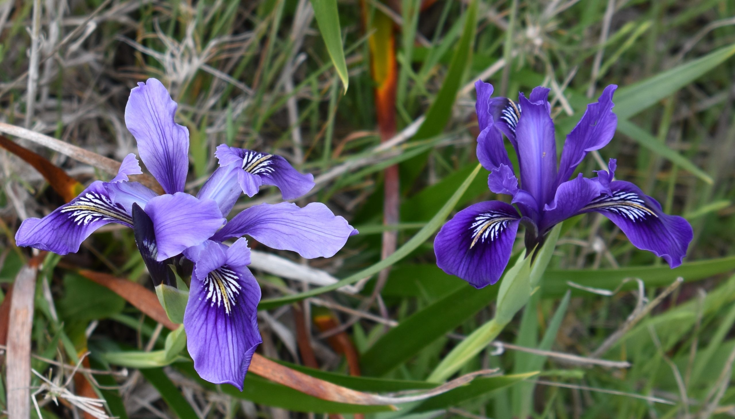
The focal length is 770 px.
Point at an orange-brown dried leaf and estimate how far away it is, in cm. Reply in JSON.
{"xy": [132, 295], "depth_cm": 21.3}
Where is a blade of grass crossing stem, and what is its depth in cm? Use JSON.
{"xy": [389, 259], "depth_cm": 18.8}
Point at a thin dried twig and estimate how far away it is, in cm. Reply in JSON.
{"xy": [635, 318], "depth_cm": 22.4}
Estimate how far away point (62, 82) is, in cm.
25.0
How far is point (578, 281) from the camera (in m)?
0.23
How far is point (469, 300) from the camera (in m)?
0.21
